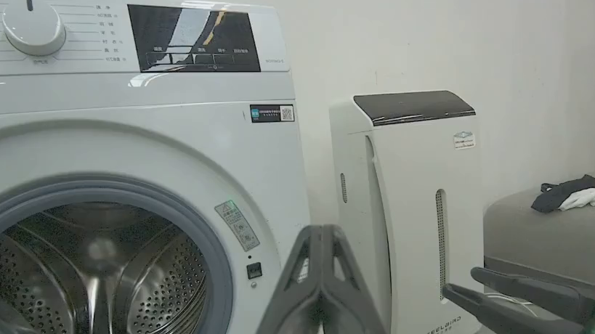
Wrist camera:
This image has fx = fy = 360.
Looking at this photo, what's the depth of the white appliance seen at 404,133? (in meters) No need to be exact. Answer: It's about 0.83 meters away.
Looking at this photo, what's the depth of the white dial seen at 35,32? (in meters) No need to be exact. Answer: It's about 0.35 meters away.
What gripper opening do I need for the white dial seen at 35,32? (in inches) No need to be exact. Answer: Probably around 2 inches.
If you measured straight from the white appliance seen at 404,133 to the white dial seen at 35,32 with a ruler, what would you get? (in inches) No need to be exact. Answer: About 27 inches apart.
